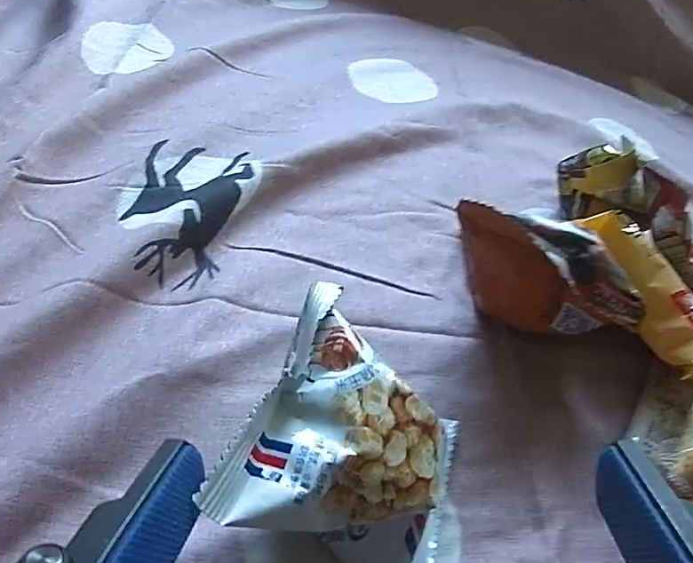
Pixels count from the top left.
What's the depth of the point at (236, 224) in this frame?
1. 23.6 centimetres
2. 42.1 centimetres
Answer: 1.
Figure out the depth difference between the point at (234, 151) and the closer point at (102, 335)
1. 34.3 centimetres
2. 8.7 centimetres
3. 17.3 centimetres
Answer: 2.
Estimate how far the point at (333, 15) lies from the point at (102, 335) in the physical scene.
1. 12.7 centimetres
2. 20.7 centimetres
3. 33.7 centimetres
Answer: 3.
What's the depth of the point at (333, 15) in this frame?
1. 9.9 centimetres
2. 20.2 centimetres
3. 83.1 centimetres
4. 41.0 centimetres
Answer: 4.
Give the 3D distance separating the point at (250, 486) and the point at (234, 151).
1. 40.9 centimetres
2. 84.4 centimetres
3. 19.8 centimetres
Answer: 3.
